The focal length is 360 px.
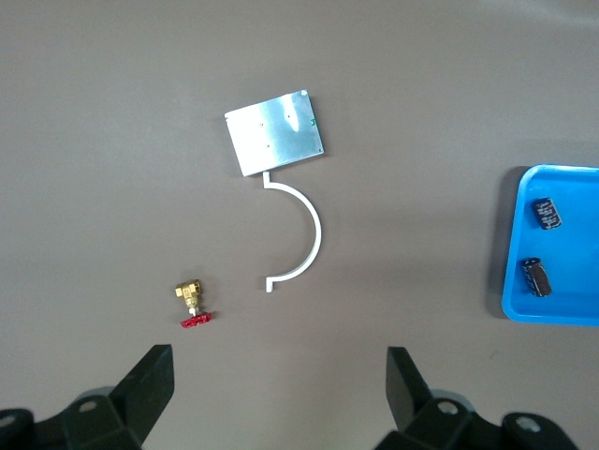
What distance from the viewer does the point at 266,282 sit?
2.053 ft

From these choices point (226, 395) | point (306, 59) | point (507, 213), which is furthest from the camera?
point (226, 395)

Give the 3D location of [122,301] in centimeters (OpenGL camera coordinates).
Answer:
(-31.4, -12.6, -62.8)

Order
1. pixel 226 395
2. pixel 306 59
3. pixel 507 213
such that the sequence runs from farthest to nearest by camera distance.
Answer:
pixel 226 395 > pixel 507 213 > pixel 306 59

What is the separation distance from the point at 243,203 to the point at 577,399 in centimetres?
70.0

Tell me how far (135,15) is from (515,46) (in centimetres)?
60.2

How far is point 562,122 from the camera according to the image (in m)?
0.590

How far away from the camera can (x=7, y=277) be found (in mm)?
619

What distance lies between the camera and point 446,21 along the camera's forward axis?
1.856ft

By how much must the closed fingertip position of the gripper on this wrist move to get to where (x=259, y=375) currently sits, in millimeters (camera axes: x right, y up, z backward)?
(-67, -201, -486)

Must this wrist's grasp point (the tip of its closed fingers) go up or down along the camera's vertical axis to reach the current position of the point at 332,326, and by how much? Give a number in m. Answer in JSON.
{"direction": "down", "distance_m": 0.109}

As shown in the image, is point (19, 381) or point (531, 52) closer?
point (531, 52)

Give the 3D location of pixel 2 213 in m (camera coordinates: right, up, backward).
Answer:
(-0.504, 0.026, -0.603)

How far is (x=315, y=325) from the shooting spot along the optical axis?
637 millimetres

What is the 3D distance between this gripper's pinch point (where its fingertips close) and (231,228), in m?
0.464

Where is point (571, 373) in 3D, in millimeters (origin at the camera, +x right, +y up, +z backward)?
(489, -262, -654)

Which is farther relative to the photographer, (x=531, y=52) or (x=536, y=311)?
(x=536, y=311)

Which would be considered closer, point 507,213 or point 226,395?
point 507,213

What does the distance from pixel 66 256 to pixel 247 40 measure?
0.469 m

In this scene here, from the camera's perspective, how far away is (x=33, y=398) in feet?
2.139

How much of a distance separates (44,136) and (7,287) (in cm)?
26.9

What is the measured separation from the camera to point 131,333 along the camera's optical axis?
25.06 inches

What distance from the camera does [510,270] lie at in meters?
0.594

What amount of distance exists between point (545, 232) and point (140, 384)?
68.3 centimetres

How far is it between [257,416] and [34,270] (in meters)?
0.470

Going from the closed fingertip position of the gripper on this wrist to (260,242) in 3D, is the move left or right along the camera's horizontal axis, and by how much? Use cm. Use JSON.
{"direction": "left", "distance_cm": 6.0}

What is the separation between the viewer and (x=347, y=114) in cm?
58.6
